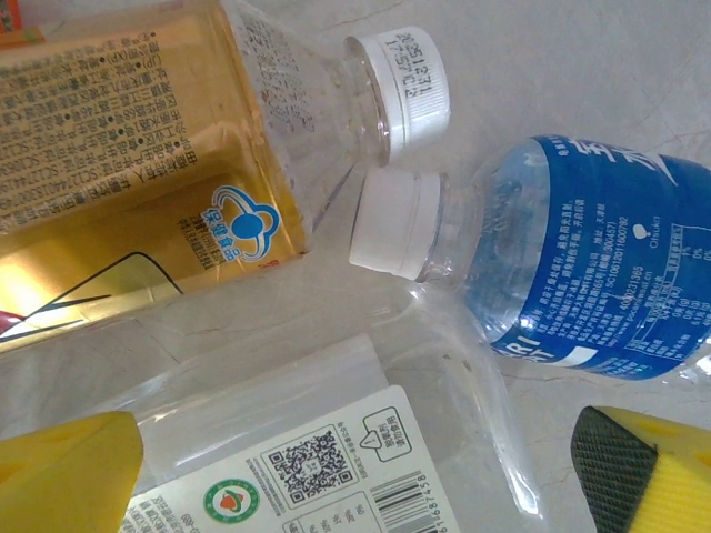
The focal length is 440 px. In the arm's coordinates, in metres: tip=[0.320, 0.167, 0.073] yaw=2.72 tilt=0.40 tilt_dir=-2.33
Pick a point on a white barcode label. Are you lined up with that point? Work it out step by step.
White barcode label: pixel (322, 466)
Where the gripper would land: (352, 416)
Error right in the image ≈ -0.007 m
Error up in the image ≈ -0.012 m
Image right, in the arm's axes = (cos(yaw), sin(yaw)) = (cos(2.72), sin(2.72)) = (-0.912, 0.409)
Image up, in the arm's axes = (-sin(yaw), cos(yaw)) = (-0.409, -0.912)
Move = error right × image right + error up × image up = -0.007 × (-0.912, 0.409) + (-0.012) × (-0.409, -0.912) = (0.011, 0.008) m
Target = tip + move = (0.320, 0.167) + (0.011, 0.008) = (0.331, 0.175) m
Distance to move = √(0.011² + 0.008²) = 0.014 m
Lined up (within 0.02 m)? 0.014 < 0.02, so yes
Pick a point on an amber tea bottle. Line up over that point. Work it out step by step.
Amber tea bottle: pixel (167, 167)
Where the gripper would land: (352, 416)
Error right in the image ≈ -0.034 m
Error up in the image ≈ 0.055 m
Image right, in the arm's axes = (cos(yaw), sin(yaw)) = (cos(2.72), sin(2.72)) = (-0.912, 0.409)
Image up, in the arm's axes = (-sin(yaw), cos(yaw)) = (-0.409, -0.912)
Move = error right × image right + error up × image up = -0.034 × (-0.912, 0.409) + 0.055 × (-0.409, -0.912) = (0.009, -0.064) m
Target = tip + move = (0.320, 0.167) + (0.009, -0.064) = (0.329, 0.103) m
Distance to move = √(0.009² + (-0.064)²) = 0.065 m
Already lined up (within 0.02 m)? 0.065 ≥ 0.02, so no
